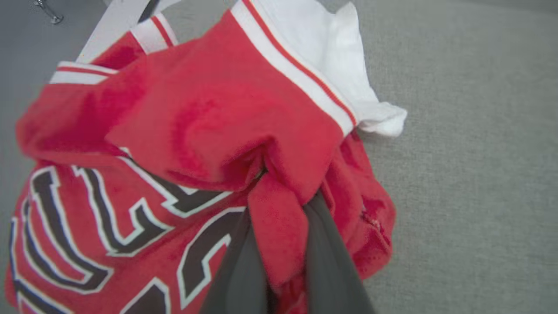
<question>As seen in the photo, which lies farther from the camera: the point at (495, 151) or the point at (68, 45)?</question>
<answer>The point at (68, 45).</answer>
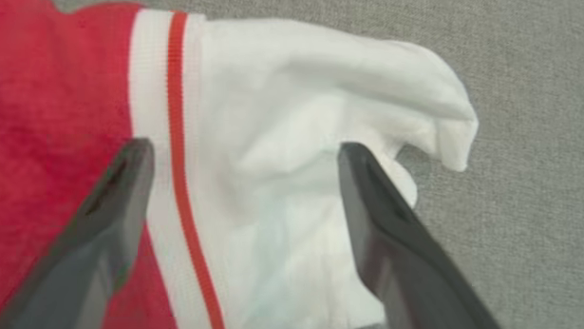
<question>As seen in the photo, which lies farther from the camera: the point at (465, 33) or the point at (350, 288)?</question>
<answer>The point at (465, 33).</answer>
